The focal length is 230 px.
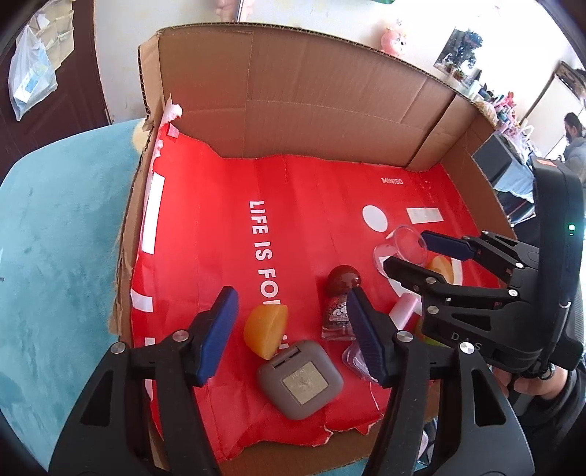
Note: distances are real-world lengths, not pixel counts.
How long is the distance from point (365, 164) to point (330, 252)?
136 millimetres

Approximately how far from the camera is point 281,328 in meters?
0.13

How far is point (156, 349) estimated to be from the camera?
68 mm

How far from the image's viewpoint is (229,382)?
120mm

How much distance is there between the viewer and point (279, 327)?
12.7 cm

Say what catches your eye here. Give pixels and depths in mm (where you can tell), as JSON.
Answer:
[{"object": "dark red round cap", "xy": [343, 279], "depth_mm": 154}, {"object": "cardboard box", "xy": [311, 95], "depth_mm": 168}, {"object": "grey square case", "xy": [300, 379], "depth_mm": 120}, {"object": "teal cushion", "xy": [55, 256]}, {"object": "orange half-sphere", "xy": [266, 330], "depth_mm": 119}]

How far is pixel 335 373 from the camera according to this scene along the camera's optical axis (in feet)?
0.42

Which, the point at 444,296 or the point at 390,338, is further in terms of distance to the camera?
the point at 444,296

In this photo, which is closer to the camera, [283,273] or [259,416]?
[259,416]

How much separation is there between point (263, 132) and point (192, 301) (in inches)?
6.22

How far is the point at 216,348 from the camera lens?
0.08 m

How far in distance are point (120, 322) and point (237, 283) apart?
0.310 ft

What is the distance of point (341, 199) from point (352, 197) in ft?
0.05

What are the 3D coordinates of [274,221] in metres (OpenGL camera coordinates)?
(-0.014, 0.010, -0.191)

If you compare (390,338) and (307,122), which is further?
(307,122)

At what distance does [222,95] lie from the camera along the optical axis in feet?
0.49

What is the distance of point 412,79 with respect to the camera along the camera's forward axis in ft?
0.50

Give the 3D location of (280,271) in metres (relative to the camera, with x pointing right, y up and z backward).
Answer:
(-0.008, -0.029, -0.172)
